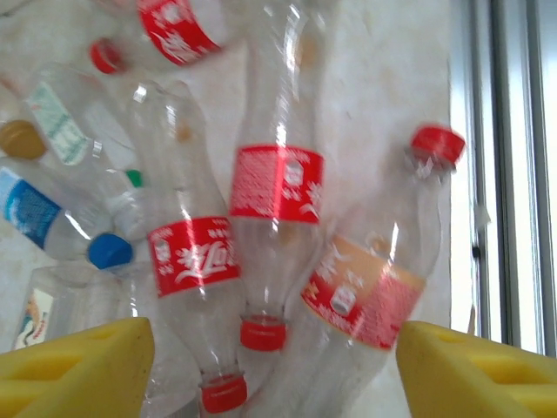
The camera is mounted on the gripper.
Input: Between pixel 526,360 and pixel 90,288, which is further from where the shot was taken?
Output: pixel 90,288
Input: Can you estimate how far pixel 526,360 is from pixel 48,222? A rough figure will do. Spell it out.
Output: three hundred thirteen millimetres
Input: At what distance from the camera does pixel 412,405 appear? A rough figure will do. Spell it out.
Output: eighty-five millimetres
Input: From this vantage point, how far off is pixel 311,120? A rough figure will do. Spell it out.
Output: two hundred fifty-seven millimetres
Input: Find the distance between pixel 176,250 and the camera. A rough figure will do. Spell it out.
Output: two hundred twenty-four millimetres
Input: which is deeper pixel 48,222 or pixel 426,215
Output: pixel 48,222
